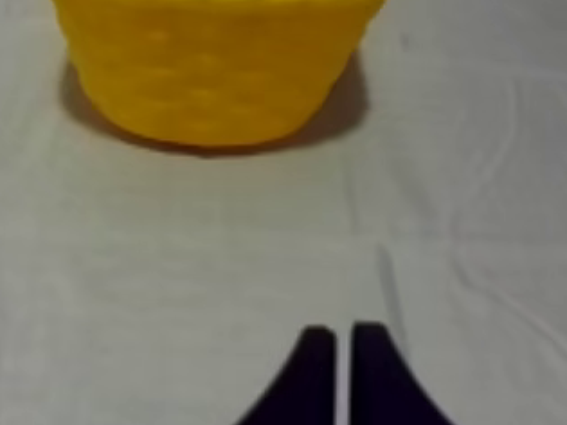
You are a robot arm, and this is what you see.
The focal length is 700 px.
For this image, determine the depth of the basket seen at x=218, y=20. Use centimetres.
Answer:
30.3 centimetres.
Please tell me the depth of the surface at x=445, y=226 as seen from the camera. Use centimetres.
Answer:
36.5 centimetres.
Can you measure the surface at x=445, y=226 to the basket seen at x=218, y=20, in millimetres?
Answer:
160 millimetres.
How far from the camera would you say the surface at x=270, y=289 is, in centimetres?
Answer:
32.3 centimetres.
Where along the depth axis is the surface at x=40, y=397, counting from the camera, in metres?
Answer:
0.269 metres.
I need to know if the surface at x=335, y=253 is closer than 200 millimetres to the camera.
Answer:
No.
